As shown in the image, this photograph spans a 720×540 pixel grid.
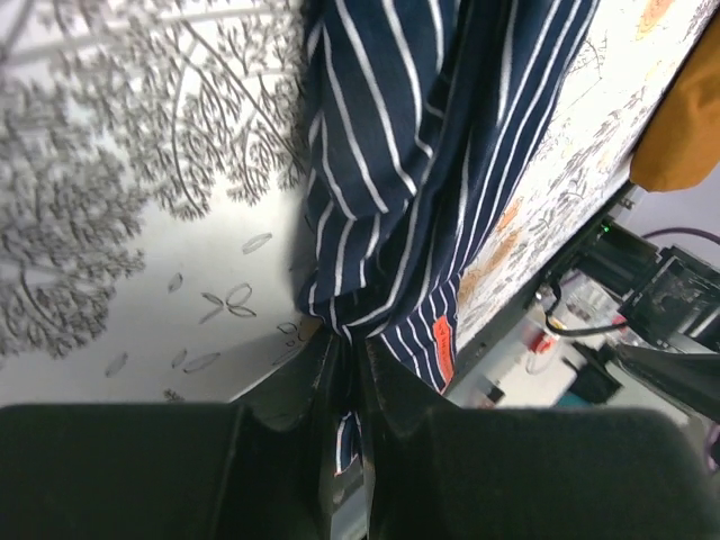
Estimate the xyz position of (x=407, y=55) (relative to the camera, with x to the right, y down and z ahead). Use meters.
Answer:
(0.010, -0.039, 0.079)

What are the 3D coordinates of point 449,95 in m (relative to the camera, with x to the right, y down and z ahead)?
(0.021, -0.038, 0.094)

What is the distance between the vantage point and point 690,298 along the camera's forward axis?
39.0 cm

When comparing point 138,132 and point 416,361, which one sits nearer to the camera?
point 138,132

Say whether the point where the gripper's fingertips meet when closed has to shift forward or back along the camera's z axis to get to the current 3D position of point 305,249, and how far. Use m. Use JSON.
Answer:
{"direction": "back", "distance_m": 0.037}

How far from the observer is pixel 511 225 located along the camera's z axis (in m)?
0.239

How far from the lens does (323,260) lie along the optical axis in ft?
0.348

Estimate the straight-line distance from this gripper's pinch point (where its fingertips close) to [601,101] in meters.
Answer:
0.181

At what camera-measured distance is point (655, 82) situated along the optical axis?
0.283m

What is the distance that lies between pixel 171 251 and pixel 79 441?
0.054 m

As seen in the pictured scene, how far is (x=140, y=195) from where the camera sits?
7.0cm

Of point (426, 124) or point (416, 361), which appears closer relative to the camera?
point (426, 124)

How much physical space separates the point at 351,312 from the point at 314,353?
0.77 inches

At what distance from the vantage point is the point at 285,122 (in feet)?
0.272

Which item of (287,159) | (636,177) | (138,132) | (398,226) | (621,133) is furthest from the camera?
(636,177)

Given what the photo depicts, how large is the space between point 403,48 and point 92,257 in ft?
0.209

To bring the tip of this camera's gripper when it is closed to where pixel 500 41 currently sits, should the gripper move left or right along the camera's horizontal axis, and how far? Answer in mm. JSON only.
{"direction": "right", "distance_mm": 32}

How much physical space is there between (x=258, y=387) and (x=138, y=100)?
54 millimetres

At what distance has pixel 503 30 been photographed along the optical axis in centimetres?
8.8

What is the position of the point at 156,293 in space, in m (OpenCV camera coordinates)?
(-0.038, 0.004, 0.086)

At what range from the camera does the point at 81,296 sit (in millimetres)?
74

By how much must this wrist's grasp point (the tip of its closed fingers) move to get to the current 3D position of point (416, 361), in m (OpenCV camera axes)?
(0.026, 0.015, 0.016)

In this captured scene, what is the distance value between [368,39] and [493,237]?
6.65 inches

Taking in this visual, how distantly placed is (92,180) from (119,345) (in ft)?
0.123

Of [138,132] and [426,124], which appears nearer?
[138,132]

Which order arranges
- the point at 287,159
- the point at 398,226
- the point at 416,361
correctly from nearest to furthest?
the point at 287,159, the point at 398,226, the point at 416,361

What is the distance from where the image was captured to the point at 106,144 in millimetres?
62
